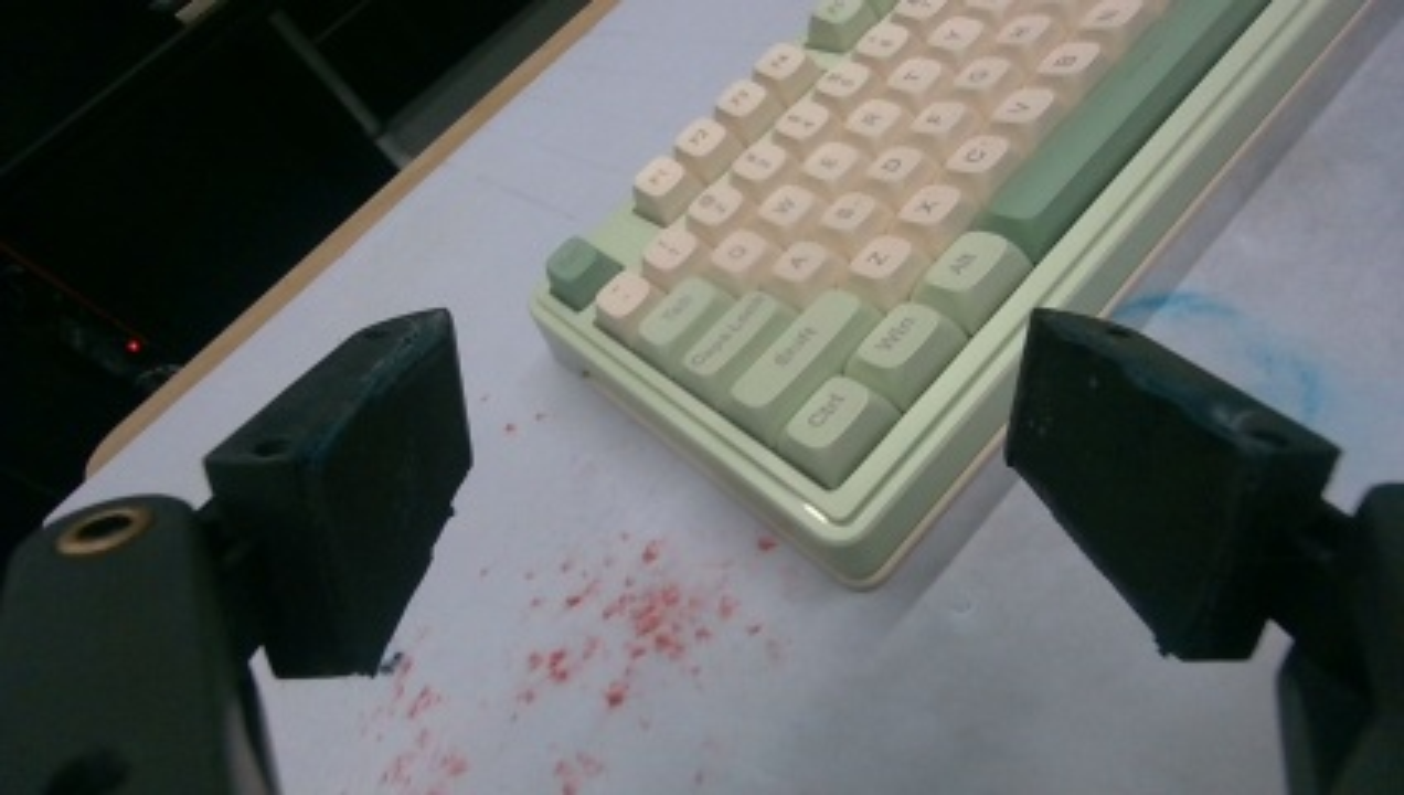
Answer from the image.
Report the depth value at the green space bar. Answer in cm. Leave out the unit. 17.0
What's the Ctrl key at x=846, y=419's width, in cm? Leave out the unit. 2.1
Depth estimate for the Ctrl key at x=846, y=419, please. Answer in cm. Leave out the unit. 14.9
